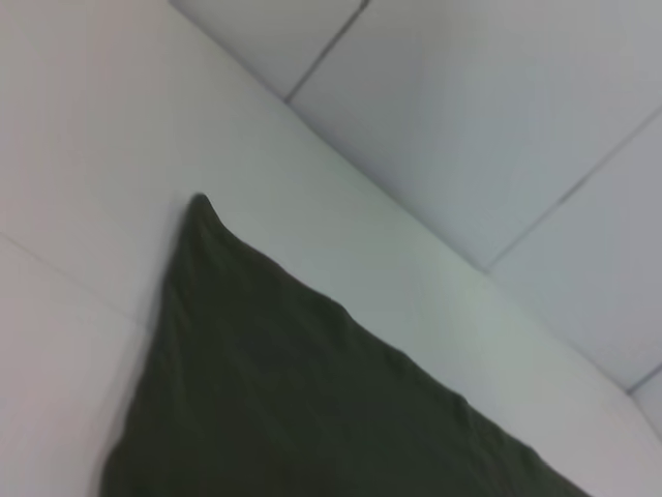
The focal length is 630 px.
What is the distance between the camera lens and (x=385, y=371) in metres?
0.451

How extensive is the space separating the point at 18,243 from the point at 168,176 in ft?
0.540

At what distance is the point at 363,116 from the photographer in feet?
2.724

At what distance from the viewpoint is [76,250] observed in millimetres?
303

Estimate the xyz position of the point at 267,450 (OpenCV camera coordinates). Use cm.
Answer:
(-2.6, 9.2, 29.3)

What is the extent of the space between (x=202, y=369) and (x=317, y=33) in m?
0.584

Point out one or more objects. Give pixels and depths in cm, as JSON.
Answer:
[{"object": "dark green cloth", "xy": [311, 393], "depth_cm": 35.7}]

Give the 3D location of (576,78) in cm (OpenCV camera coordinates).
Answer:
(31.9, -22.1, 80.5)

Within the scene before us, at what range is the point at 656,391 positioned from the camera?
103.0 cm

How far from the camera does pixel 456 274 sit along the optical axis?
830mm

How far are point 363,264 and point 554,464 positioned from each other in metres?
0.246

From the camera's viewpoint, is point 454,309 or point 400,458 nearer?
point 400,458

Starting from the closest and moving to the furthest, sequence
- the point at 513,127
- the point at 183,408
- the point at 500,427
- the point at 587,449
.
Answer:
the point at 183,408, the point at 500,427, the point at 587,449, the point at 513,127

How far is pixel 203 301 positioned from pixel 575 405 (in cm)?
58.7

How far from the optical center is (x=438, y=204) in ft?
2.920

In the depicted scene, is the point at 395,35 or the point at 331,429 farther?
the point at 395,35

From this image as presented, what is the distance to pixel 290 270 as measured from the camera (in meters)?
0.461

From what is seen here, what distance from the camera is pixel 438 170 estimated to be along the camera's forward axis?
2.841 feet
